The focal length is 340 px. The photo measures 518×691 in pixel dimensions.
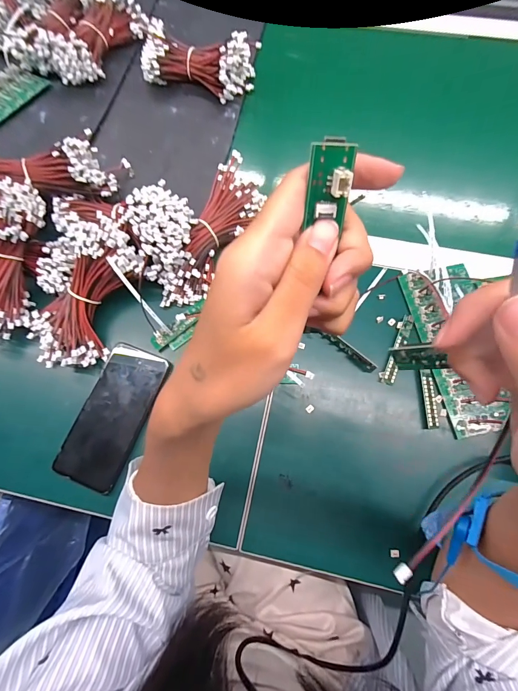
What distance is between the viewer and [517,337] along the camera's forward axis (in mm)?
117

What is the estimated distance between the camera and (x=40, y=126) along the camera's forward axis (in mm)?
485

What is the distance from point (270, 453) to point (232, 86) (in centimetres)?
51.3

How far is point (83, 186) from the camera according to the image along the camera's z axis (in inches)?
16.72

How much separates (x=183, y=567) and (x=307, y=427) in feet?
0.59

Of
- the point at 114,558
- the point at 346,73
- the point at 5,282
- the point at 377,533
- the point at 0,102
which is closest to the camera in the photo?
the point at 114,558

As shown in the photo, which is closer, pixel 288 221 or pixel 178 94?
pixel 288 221

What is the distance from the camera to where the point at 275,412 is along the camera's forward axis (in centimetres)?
37.9

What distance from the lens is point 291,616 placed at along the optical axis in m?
0.41

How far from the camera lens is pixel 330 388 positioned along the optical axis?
384 millimetres

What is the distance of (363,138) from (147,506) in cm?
93.9

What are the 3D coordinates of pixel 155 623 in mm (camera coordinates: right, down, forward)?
(-71, 190, 232)

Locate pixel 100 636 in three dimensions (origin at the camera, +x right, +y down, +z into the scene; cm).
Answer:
(-10.0, 18.3, 21.3)

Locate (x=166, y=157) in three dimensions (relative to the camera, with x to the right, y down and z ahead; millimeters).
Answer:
(-131, -266, 477)

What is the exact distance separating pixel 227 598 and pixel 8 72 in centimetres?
81.9

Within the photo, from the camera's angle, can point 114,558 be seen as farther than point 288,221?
Yes

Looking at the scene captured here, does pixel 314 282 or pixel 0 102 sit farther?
pixel 0 102

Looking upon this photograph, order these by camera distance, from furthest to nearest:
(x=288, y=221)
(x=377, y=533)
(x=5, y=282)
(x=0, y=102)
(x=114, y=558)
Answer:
(x=0, y=102) → (x=5, y=282) → (x=377, y=533) → (x=114, y=558) → (x=288, y=221)

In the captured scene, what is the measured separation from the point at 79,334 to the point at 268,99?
736 millimetres

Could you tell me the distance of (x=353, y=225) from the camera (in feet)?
0.47

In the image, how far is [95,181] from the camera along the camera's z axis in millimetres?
416

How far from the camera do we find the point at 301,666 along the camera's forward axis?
398 mm

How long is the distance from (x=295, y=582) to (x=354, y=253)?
1.405ft
